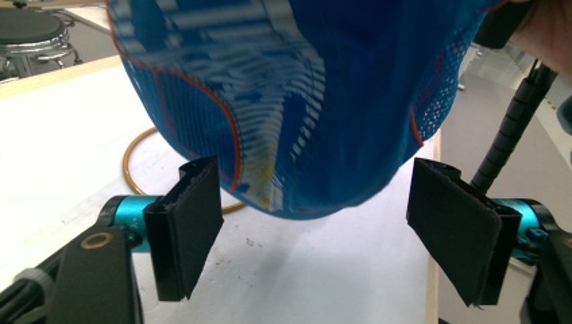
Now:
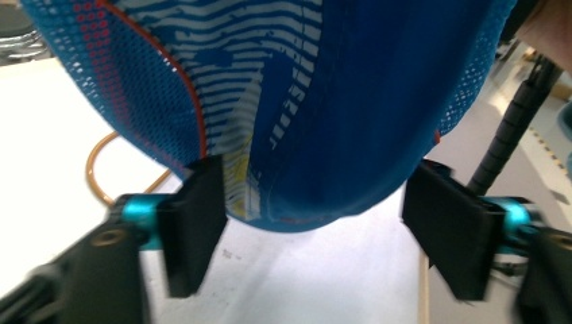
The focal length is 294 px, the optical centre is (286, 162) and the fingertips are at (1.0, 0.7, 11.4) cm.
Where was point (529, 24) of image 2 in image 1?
[520, 32]
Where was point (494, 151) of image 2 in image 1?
[498, 144]
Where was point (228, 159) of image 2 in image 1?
[256, 165]
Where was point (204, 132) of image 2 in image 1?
[238, 147]
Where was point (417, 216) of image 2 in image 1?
[423, 217]
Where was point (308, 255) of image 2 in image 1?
[323, 243]
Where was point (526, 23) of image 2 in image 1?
[518, 31]
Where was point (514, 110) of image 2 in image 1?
[516, 105]
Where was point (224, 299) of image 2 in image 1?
[248, 281]
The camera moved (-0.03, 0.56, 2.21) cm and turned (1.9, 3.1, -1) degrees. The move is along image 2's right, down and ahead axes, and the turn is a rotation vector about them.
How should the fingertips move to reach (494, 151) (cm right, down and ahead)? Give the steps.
In image 1: (498, 144)
Lens distortion: small
Without the rotation = (498, 144) rotated by (-1.9, -3.1, 1) degrees = (475, 158)
Disparity in x = 475 − 494 = -19 px
Pixels from centre = 475 − 286 = 189 px
Depth = (focal length × move right − pixels from centre × move ahead) / disparity = (294 × (-0.03) − 189 × 2.21) / (-19) = (-8.82 − 417.69) / (-19) = -426.51 / (-19) = 22.4 cm
Right of the camera ≈ 16.0 cm
Down from the camera ≈ -0.8 cm
Offset = (right, down, depth) − fingertips = (16.0, -0.8, 22.4) − (1.0, 0.7, 11.4) = (15.0, -1.5, 11.0) cm
If I closed now, would that point be between the fingertips? no
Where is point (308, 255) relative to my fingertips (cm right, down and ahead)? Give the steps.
In image 1: (323, 243)
Lens distortion: small
Without the rotation = (323, 243) rotated by (-1.9, -3.1, 1) degrees = (306, 254)
Disparity in x = 306 − 308 = -2 px, too small to triangulate
Estimated depth ≈ 26.5 cm
Right of the camera = (x − centre x) × depth / focal length = (308 − 286) × 26.5 / 294 = 2.0 cm
Down from the camera = (y − centre y) × depth / focal length = (255 − 162) × 26.5 / 294 = 8.4 cm
Offset = (right, down, depth) − fingertips = (2.0, 8.4, 26.5) − (1.0, 0.7, 11.4) = (1.0, 7.7, 15.1) cm
If I closed now, would that point be between the fingertips? no
